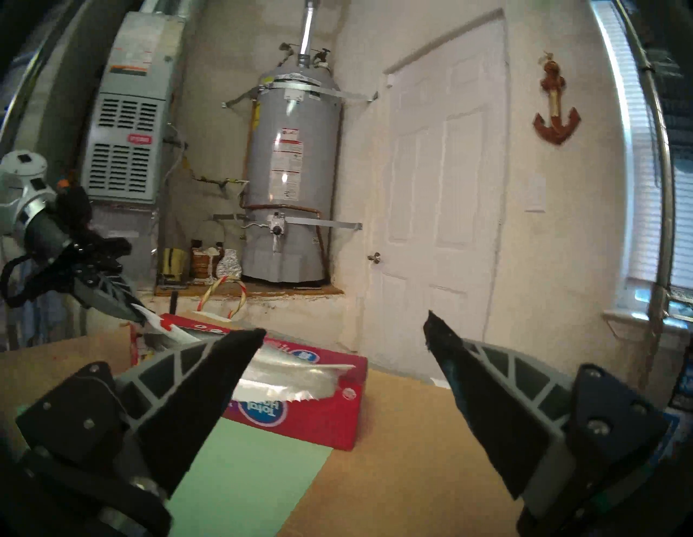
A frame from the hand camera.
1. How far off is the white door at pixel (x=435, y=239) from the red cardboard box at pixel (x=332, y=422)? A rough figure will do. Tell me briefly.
About 113 cm, straight-line.
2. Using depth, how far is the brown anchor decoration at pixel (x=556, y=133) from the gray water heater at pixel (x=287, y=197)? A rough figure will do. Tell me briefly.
Approximately 140 cm.
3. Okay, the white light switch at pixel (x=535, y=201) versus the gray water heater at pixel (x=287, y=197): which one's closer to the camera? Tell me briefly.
The white light switch is the nearer one.
